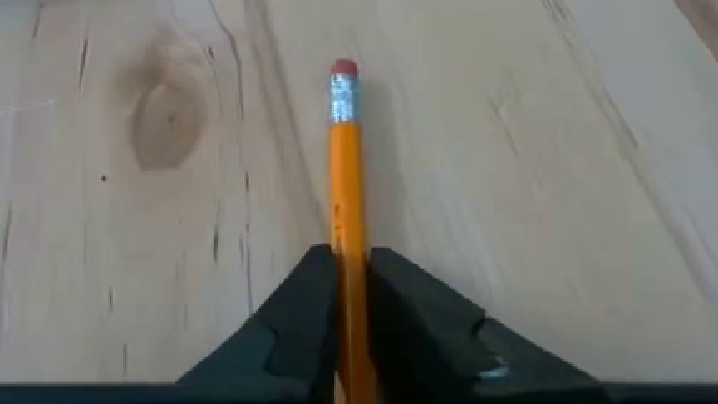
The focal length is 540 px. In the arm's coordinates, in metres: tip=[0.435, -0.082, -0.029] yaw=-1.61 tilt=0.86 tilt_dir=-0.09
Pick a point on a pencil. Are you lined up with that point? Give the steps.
Pencil: at (346, 138)
Spot straight below the gripper: (360, 276)
Gap right in the image ≈ -0.005 m
Gap up in the image ≈ 0.019 m
Image right, in the arm's axes = (cos(yaw), sin(yaw)) = (cos(-1.61), sin(-1.61)) = (-0.039, -0.999)
Image up, in the arm's axes = (-sin(yaw), cos(yaw)) = (0.999, -0.039)
Move = gap right × image right + gap up × image up = -0.005 × (-0.039, -0.999) + 0.019 × (0.999, -0.039) = (0.019, 0.004) m
New position = tip + move = (0.435, -0.082) + (0.019, 0.004) = (0.454, -0.078) m
Distance to move = √(0.019² + 0.004²) = 0.019 m
Lined up (within 0.02 m)? 0.019 < 0.02, so yes
